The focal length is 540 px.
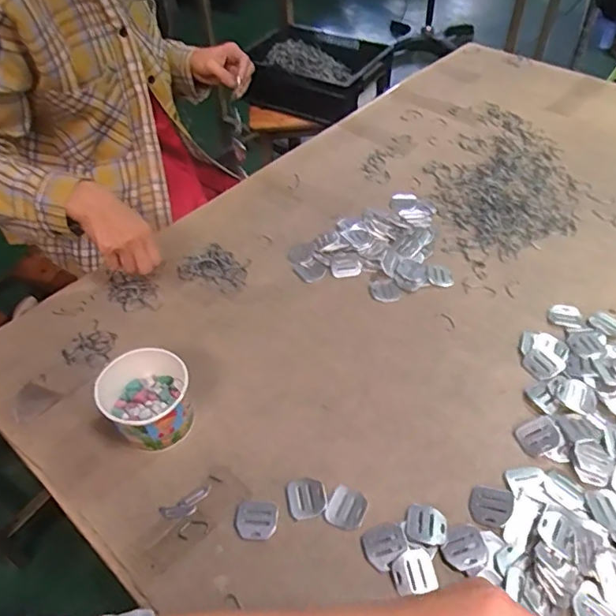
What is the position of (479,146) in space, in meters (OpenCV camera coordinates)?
(0.307, -0.288, 0.982)

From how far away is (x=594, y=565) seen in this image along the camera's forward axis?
0.472 m

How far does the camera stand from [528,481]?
1.761 feet

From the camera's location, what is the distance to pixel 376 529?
1.678 ft

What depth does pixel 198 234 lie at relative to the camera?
879 mm

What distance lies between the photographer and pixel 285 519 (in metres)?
0.522

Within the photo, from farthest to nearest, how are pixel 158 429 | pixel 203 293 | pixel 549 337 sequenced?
1. pixel 203 293
2. pixel 549 337
3. pixel 158 429

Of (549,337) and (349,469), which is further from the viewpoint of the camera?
(549,337)

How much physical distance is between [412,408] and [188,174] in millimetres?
680

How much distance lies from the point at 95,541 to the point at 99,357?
9.40 inches

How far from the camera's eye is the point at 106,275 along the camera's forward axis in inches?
30.20

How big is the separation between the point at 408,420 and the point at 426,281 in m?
0.234

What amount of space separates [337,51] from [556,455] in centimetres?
131.2

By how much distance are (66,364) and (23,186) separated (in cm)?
24.2

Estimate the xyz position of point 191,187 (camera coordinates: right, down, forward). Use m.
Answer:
(-0.224, -0.230, 1.041)

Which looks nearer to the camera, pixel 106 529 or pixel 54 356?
pixel 106 529

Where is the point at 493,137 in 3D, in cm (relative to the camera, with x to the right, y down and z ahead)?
(33.5, -30.7, 99.4)

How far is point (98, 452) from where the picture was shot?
0.585m

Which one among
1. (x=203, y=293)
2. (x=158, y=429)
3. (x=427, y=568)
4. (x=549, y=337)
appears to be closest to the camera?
(x=427, y=568)

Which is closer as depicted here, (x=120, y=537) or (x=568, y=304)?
(x=120, y=537)

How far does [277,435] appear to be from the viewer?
0.585 metres

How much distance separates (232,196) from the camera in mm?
932

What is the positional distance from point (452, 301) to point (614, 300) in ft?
0.686
